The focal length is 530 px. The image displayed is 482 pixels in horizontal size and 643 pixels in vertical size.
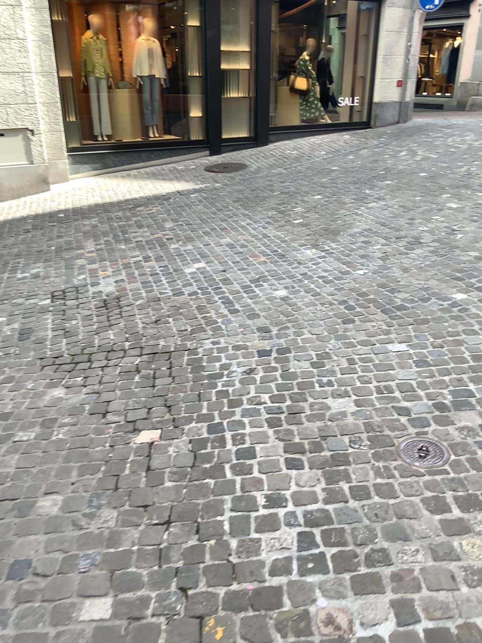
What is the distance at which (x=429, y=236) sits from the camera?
4832mm

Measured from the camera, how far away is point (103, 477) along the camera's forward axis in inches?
88.0

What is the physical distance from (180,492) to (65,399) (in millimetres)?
1067

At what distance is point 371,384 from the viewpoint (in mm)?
2732

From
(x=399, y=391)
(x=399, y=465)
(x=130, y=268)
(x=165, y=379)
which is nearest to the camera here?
(x=399, y=465)

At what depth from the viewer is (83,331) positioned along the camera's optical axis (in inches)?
146

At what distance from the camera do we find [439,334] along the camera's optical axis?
124 inches

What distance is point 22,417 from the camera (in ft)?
9.02

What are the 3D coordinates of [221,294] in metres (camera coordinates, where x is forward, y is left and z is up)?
(4.08, 0.15, 0.16)

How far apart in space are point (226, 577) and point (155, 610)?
0.24 meters

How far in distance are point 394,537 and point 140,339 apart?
84.7 inches

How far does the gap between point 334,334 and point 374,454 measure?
1.17 m

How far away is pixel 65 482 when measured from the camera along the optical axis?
2.22 m

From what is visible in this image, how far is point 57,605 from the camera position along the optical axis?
167cm

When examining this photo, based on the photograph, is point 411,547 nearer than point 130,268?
Yes

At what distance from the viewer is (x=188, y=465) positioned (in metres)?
2.28

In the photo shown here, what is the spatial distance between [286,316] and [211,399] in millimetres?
1057

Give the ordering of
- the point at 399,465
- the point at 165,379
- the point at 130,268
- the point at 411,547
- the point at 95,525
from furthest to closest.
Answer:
the point at 130,268
the point at 165,379
the point at 399,465
the point at 95,525
the point at 411,547

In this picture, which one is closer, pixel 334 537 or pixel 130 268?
pixel 334 537

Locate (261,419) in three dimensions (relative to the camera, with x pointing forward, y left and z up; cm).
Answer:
(255, -10, -50)

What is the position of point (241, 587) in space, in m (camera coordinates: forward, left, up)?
(1.68, 0.00, -0.86)

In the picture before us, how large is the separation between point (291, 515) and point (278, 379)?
99 cm

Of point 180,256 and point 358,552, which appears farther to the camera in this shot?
point 180,256
